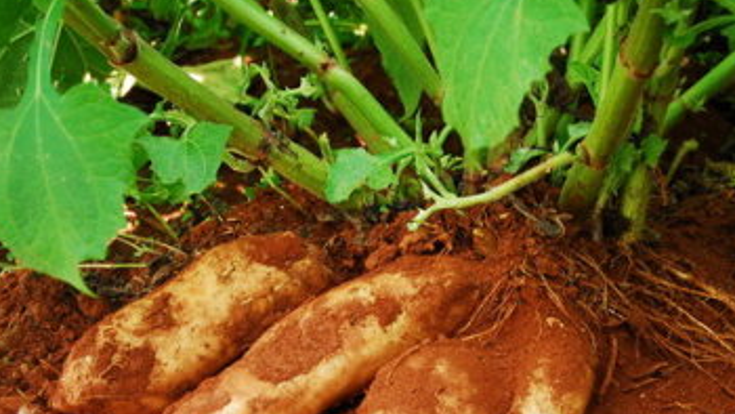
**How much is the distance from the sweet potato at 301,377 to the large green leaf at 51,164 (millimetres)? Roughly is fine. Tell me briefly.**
183 mm or so.

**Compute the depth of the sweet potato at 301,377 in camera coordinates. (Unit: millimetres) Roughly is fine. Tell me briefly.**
Roughly 944 mm from the viewpoint.

